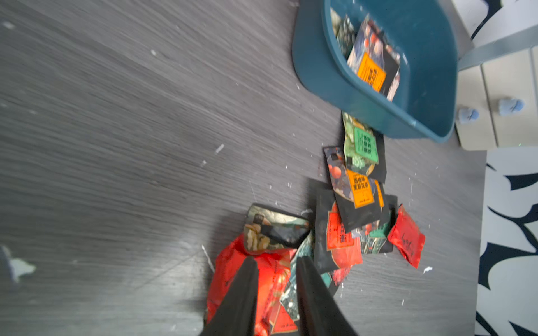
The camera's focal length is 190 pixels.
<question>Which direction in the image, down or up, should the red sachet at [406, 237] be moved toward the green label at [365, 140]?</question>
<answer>Up.</answer>
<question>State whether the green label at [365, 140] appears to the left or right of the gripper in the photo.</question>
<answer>Right.</answer>
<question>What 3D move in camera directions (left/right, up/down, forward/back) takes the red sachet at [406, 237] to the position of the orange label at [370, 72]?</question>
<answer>Left: 9 cm, up: 20 cm and back: 7 cm.</answer>
